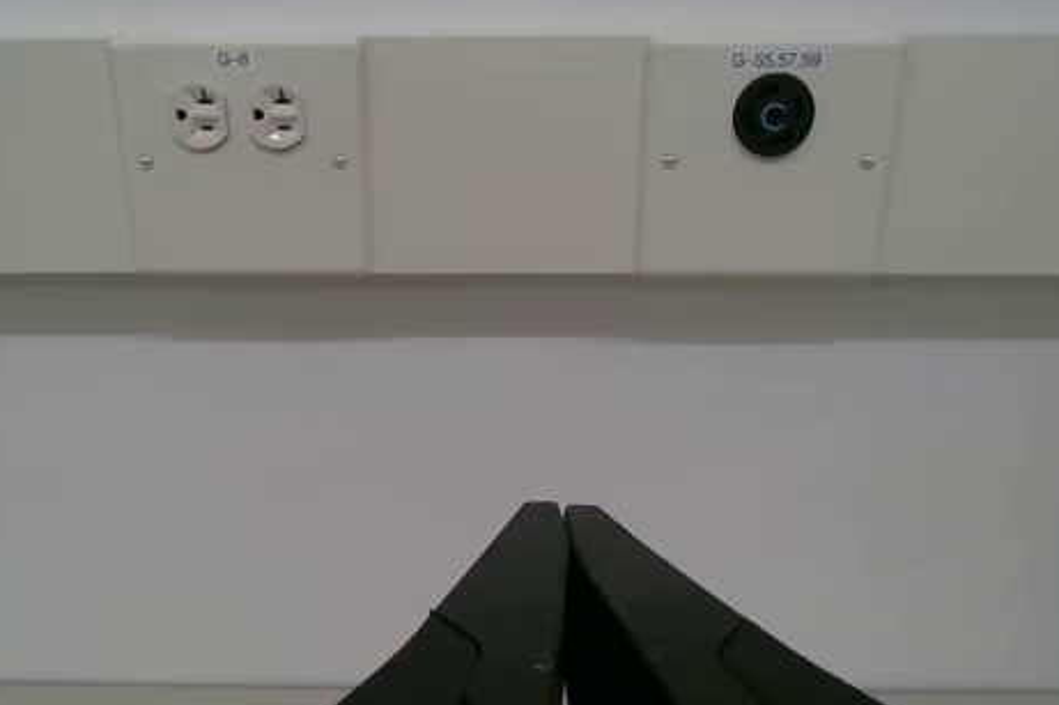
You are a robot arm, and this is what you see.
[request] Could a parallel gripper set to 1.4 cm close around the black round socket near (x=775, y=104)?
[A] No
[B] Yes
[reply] [A]
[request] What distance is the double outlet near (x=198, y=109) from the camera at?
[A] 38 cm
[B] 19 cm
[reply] [A]
